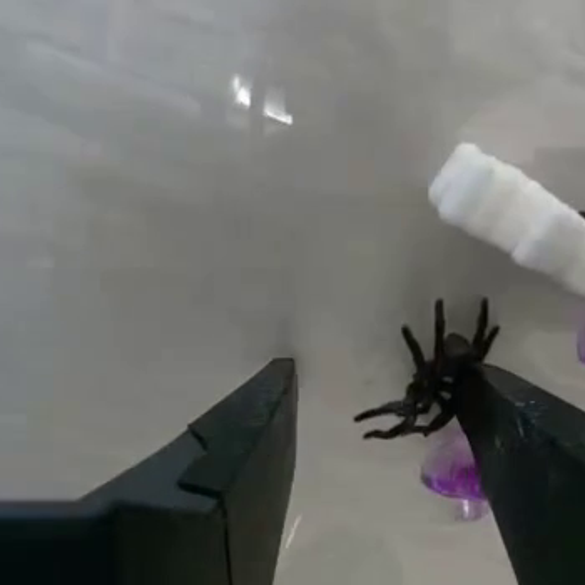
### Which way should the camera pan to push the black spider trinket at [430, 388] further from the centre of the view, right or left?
left

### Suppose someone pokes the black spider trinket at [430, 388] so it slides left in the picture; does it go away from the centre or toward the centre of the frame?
toward the centre

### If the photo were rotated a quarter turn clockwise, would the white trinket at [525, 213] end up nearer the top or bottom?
bottom

